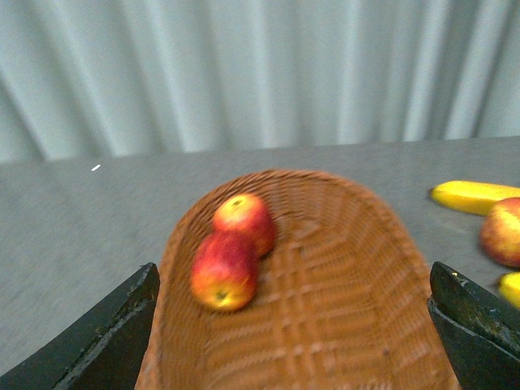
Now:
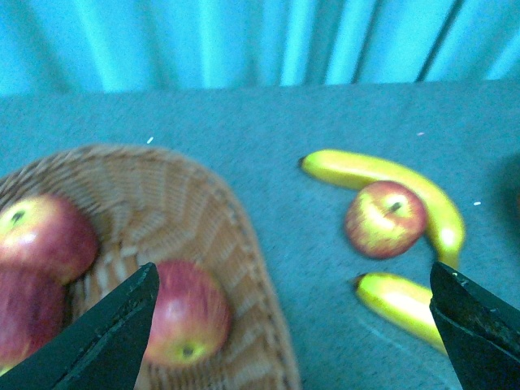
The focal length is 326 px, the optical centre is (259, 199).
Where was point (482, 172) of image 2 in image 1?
out of view
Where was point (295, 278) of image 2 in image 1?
hidden
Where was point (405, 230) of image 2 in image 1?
out of view
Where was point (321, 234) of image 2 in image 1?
[456, 247]
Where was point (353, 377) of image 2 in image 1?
hidden
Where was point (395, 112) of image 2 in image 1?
out of view
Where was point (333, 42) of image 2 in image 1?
[452, 103]
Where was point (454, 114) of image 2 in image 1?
out of view
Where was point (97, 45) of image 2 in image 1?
[265, 113]
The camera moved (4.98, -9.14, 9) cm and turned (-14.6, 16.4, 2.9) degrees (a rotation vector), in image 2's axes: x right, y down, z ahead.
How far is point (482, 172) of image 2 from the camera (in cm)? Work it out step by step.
Match in image 1: out of view, so can't triangulate
Depth ≈ 40.7 cm
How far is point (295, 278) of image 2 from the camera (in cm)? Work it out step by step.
Match in image 1: hidden, so can't triangulate
Depth ≈ 30.3 cm
